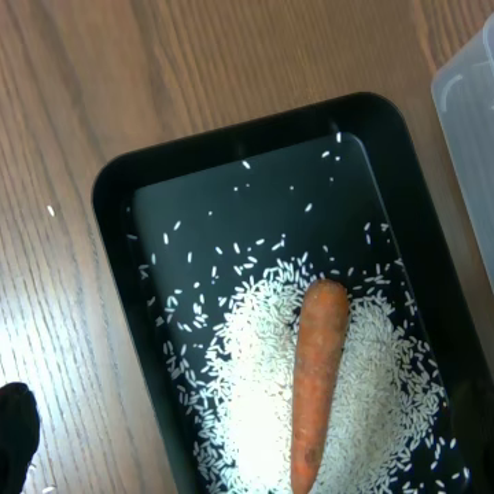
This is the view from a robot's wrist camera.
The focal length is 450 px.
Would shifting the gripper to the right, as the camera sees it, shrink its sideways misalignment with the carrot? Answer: Yes
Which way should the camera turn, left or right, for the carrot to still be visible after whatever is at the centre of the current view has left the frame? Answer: Right
